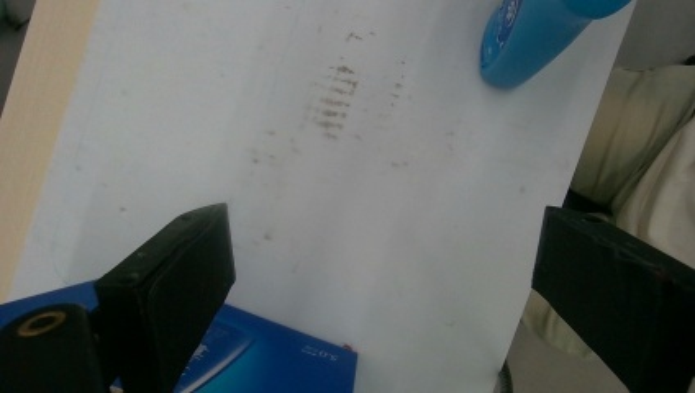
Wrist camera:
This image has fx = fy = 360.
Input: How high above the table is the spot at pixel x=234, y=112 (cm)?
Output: 0.0
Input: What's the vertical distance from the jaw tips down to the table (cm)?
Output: 23.4
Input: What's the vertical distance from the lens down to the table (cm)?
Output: 34.7
